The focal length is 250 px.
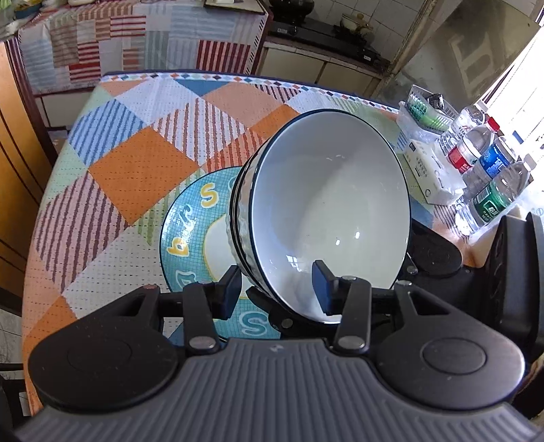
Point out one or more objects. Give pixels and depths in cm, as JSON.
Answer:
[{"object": "white bowl", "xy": [326, 203], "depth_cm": 17.9}, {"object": "white box", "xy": [432, 169], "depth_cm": 42.3}, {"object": "small basket", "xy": [424, 108], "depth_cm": 47.8}, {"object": "blue plate", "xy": [190, 217], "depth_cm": 25.6}]

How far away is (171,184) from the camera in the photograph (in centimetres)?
31.0

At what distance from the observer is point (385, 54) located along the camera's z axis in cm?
123.5

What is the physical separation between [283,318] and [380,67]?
1517 millimetres

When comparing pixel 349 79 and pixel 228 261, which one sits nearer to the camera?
pixel 228 261

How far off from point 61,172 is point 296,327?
0.364 meters

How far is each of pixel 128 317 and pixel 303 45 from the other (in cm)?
138.8

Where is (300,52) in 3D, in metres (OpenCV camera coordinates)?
(0.129, -0.801, 1.106)

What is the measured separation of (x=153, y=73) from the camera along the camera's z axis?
0.437 metres

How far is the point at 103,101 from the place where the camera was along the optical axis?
35.9 centimetres

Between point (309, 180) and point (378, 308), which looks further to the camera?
point (309, 180)

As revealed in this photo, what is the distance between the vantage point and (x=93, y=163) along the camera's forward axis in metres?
0.289

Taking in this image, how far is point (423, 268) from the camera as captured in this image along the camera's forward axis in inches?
6.36

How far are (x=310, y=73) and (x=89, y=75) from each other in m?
1.188

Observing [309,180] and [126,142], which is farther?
[126,142]

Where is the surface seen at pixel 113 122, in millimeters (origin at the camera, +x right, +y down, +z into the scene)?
(-266, -145, 338)

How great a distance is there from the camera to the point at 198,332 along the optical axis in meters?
0.064

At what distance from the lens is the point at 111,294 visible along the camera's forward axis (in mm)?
215
